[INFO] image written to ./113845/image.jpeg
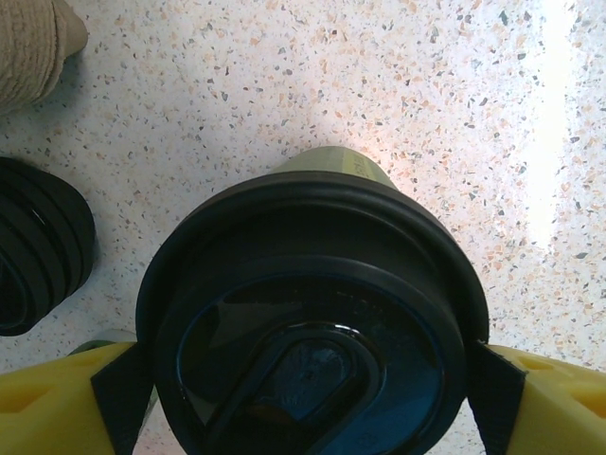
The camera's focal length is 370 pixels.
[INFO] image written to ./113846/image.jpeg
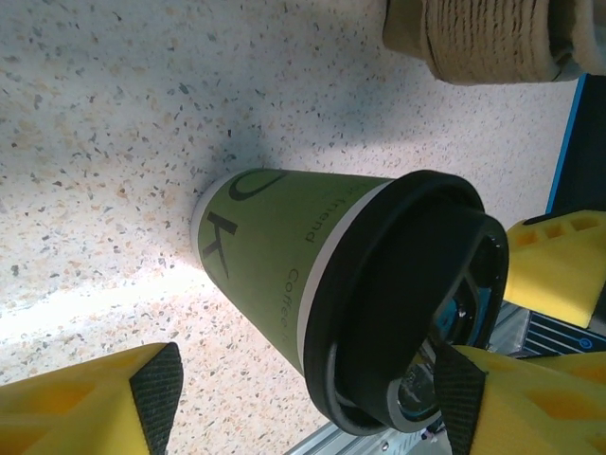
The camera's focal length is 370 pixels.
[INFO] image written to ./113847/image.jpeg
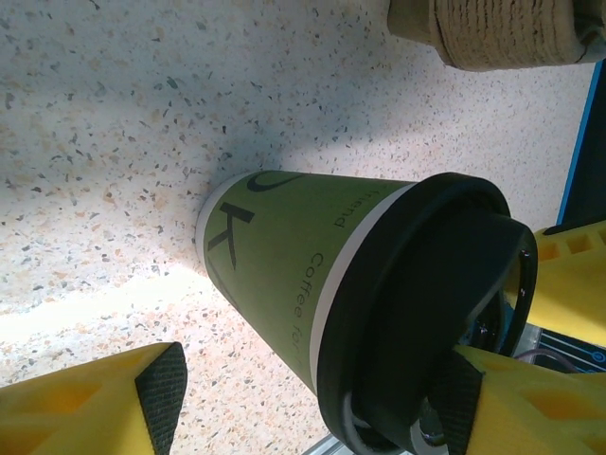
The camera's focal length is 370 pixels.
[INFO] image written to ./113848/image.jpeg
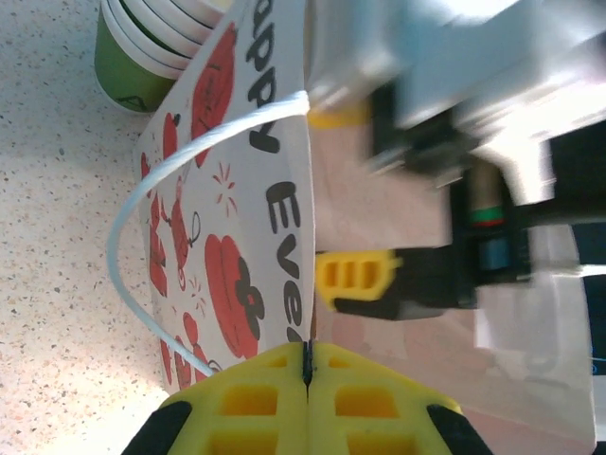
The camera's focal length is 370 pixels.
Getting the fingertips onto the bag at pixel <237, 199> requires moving 2.9 centimetres left, 1.6 centimetres up and 6.7 centimetres forward.
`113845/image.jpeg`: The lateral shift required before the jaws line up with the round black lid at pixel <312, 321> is 0.1 centimetres right.
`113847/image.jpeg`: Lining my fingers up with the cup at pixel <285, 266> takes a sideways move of 0.7 centimetres left.
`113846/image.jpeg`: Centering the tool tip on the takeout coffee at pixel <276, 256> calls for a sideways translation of 1.0 centimetres left.
